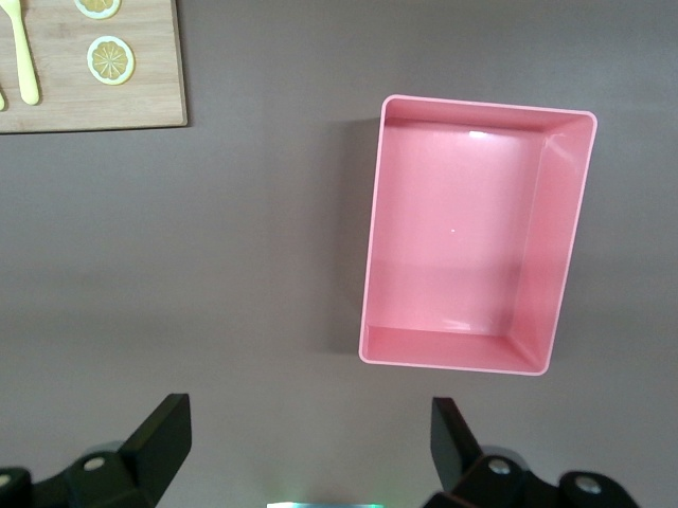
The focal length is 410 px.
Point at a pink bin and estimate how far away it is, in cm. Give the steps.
Pixel: (479, 184)
Opposite edges: (371, 226), (573, 246)
Size in pixels = √((573 - 371)² + (246 - 226)²) = 203 px
Real size ≈ 25.3 cm
Depth = focal length × real size / size in pixels = 410 × 25.3 / 203 = 51.1 cm
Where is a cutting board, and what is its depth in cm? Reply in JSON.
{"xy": [76, 103], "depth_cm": 53.6}
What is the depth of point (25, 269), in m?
0.597
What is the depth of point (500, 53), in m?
0.530
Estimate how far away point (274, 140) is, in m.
0.557
